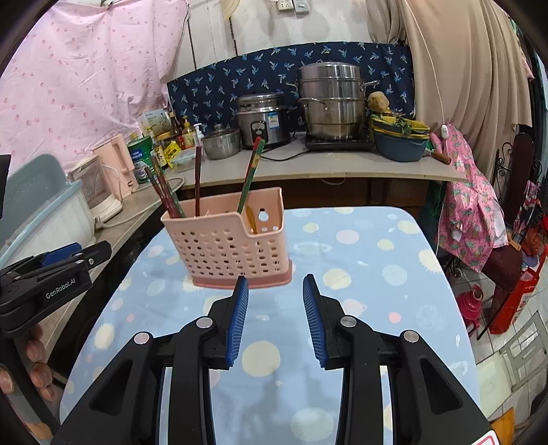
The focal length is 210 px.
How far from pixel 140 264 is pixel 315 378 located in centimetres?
46.1

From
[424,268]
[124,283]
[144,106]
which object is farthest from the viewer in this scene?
[144,106]

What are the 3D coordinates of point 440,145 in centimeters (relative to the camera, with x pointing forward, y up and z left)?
(75.4, 41.7, -81.6)

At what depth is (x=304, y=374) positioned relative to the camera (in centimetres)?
21.9

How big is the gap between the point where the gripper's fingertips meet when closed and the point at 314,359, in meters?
0.17

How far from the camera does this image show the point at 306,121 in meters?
0.81

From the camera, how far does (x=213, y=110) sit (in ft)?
3.63

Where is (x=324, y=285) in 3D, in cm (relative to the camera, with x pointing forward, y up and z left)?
(33.1, -9.0, -7.9)

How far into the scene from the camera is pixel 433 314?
0.24 meters

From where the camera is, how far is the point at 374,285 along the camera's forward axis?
0.31m

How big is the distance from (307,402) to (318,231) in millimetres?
336

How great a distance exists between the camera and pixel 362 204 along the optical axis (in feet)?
2.64

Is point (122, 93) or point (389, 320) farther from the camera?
point (122, 93)

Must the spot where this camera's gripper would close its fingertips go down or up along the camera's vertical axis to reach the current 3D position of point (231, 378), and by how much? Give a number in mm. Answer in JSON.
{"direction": "down", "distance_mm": 158}

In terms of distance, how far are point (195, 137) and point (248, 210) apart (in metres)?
0.94

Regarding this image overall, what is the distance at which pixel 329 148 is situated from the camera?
786 millimetres

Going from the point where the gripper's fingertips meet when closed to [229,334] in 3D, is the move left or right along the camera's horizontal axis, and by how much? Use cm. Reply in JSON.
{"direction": "left", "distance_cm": 1.9}

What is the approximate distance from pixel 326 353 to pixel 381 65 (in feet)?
4.14

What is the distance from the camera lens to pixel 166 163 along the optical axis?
38.72 inches

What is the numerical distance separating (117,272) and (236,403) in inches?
25.42

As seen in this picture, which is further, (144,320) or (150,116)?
(150,116)

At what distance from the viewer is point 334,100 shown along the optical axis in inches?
26.13

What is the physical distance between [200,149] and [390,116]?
884mm

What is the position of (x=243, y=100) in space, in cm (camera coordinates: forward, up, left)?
(82.0, 58.5, 14.7)

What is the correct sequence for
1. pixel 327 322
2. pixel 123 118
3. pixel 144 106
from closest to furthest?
pixel 327 322 < pixel 123 118 < pixel 144 106

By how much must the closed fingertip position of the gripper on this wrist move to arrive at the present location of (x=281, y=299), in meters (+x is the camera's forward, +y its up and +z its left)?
(0.194, -0.073, -0.009)

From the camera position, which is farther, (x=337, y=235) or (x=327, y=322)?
(x=337, y=235)
